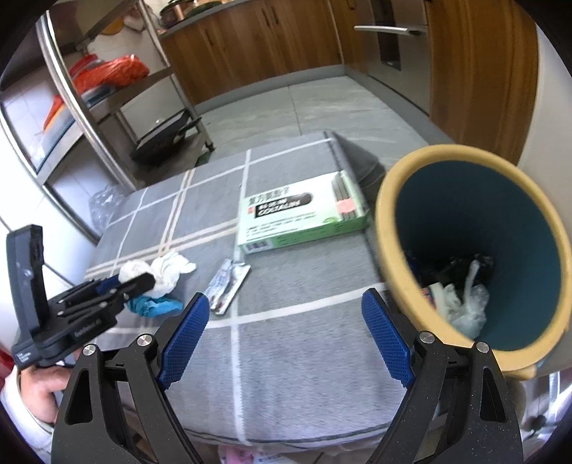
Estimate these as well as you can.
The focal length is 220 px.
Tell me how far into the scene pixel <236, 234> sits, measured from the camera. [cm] 25.1
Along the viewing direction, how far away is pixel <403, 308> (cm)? 13.0
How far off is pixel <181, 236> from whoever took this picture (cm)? 27.8
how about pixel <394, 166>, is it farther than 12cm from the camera yes
